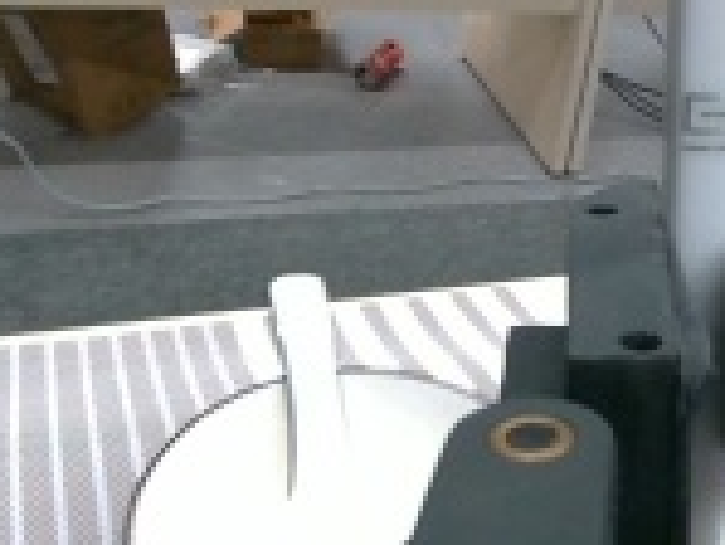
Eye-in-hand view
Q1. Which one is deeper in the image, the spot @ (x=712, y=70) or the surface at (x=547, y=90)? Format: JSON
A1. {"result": "surface at (x=547, y=90)"}

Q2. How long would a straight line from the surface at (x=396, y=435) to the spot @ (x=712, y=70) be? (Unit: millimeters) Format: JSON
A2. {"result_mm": 259}

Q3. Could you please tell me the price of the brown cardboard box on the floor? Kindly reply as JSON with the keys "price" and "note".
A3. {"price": null, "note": "The price of the box can't be told from the photo."}

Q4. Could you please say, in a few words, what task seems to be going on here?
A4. Possibly handling a white utensil-like object.

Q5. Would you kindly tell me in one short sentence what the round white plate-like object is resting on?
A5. The round white plate-like object is on a striped surface.

